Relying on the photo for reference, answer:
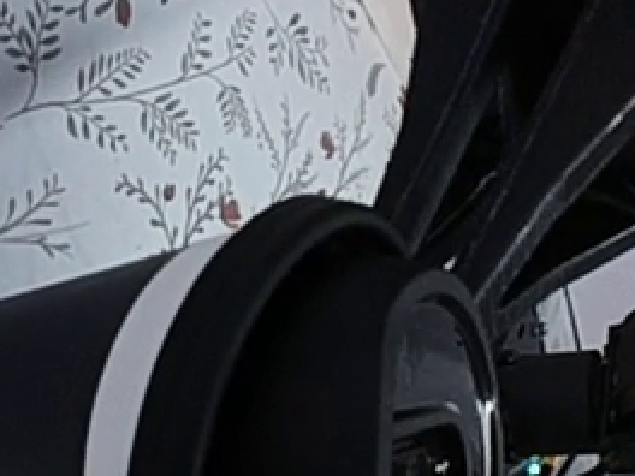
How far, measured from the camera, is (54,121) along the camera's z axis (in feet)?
0.722

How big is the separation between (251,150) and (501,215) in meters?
0.173

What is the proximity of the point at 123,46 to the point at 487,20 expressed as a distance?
0.135 m

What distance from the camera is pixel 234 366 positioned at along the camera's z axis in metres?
0.093

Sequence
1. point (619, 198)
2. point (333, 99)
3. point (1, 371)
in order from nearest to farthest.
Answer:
point (1, 371) < point (619, 198) < point (333, 99)

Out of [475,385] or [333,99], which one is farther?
[333,99]

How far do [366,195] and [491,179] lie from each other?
223 millimetres

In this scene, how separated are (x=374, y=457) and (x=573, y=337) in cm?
63.2

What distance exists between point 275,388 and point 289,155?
239mm

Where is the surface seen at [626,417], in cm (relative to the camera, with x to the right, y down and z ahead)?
(16.5, 9.6, 41.0)

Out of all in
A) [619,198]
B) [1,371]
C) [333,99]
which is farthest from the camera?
[333,99]

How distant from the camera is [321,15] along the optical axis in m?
0.364

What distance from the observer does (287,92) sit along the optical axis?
0.331 metres

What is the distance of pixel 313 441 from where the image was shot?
8.9 centimetres

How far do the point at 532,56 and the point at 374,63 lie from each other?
0.252m

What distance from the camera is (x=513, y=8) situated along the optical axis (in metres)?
0.156

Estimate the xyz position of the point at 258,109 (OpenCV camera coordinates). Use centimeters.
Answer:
(-2.2, -4.9, 31.1)

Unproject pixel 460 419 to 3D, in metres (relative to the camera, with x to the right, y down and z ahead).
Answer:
(0.023, 0.029, 0.127)

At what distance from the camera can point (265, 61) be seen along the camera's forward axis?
0.320 m

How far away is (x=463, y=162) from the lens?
0.154m

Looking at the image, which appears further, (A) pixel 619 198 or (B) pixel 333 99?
(B) pixel 333 99

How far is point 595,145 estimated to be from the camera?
0.140 metres
